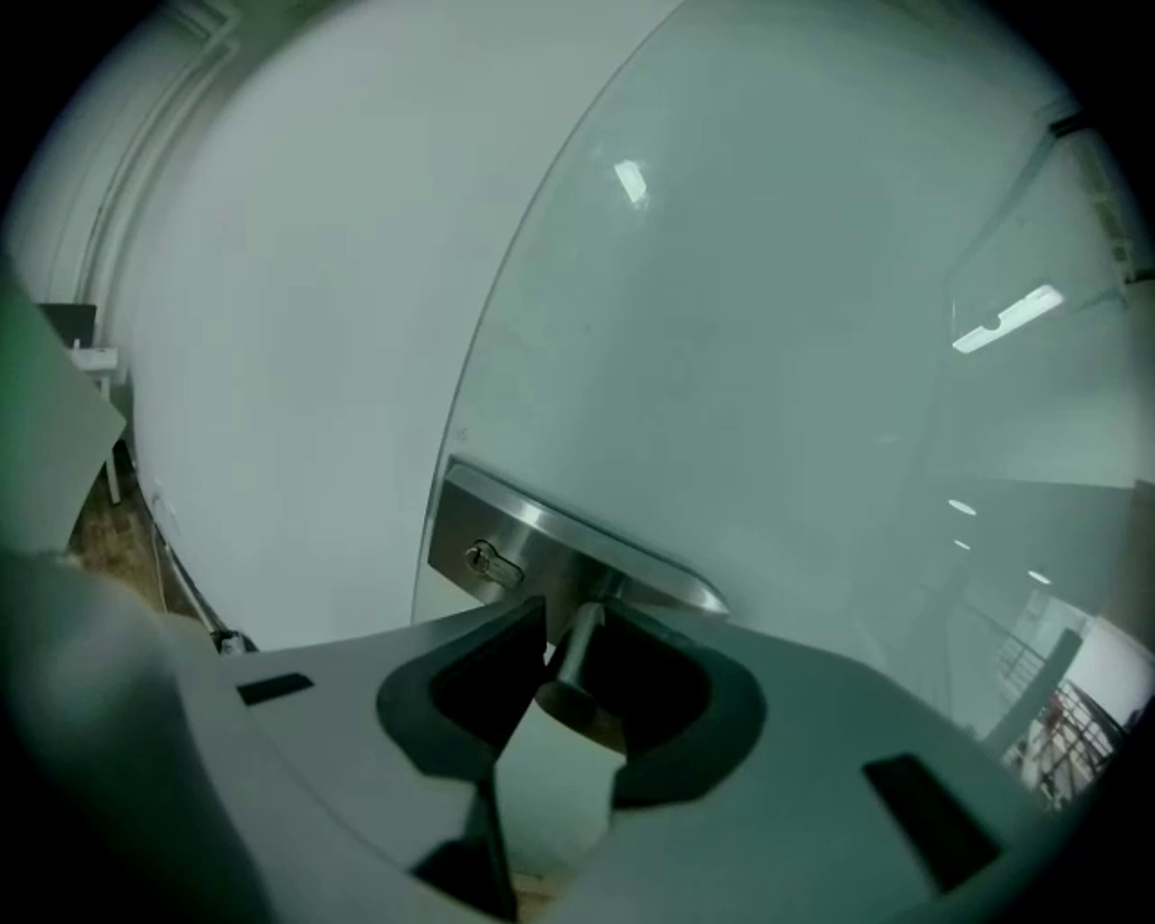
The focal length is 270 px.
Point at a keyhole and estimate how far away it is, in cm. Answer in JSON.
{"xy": [489, 563], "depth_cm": 13.6}
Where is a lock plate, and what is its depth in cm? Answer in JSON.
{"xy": [522, 542], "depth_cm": 13.2}
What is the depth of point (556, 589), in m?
0.129
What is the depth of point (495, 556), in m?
0.135
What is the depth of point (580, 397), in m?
0.128
